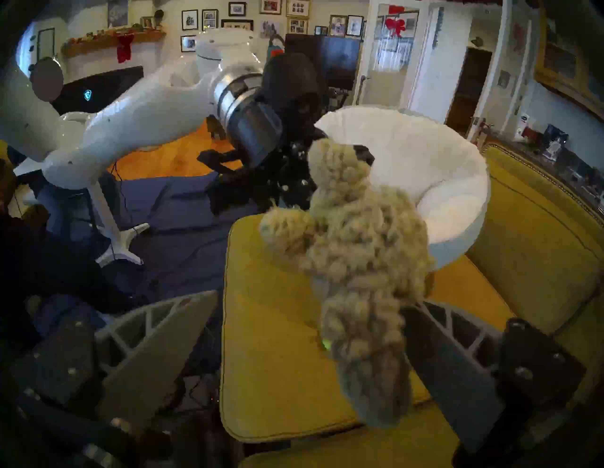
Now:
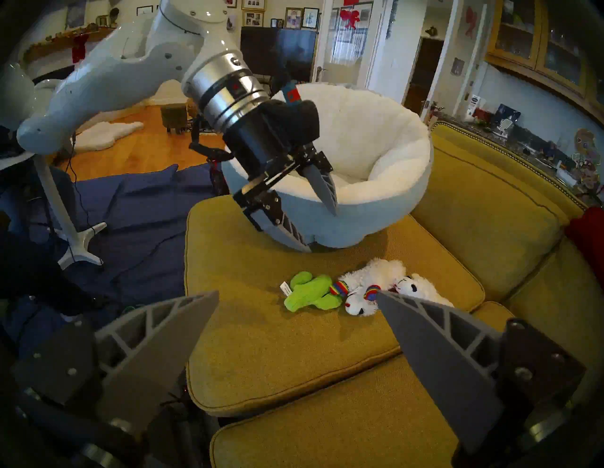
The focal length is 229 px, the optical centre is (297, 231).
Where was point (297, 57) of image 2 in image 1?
[340, 64]
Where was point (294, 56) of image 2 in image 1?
[337, 64]
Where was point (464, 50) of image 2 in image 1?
[512, 63]
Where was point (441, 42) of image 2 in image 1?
[487, 53]
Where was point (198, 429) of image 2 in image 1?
[221, 439]
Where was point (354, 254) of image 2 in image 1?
hidden
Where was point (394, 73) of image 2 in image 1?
[440, 84]
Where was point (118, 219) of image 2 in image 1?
[161, 221]
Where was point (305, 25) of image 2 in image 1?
[349, 32]
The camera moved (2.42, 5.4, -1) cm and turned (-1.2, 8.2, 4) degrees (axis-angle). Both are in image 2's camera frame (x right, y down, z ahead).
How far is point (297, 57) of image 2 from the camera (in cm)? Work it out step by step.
In image 1: (340, 64)
Lens distortion: too large to triangulate
Depth by eye: about 359.0 cm
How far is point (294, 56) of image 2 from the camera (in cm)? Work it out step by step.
In image 1: (337, 64)
Lens distortion: too large to triangulate
Depth by eye: about 360.5 cm
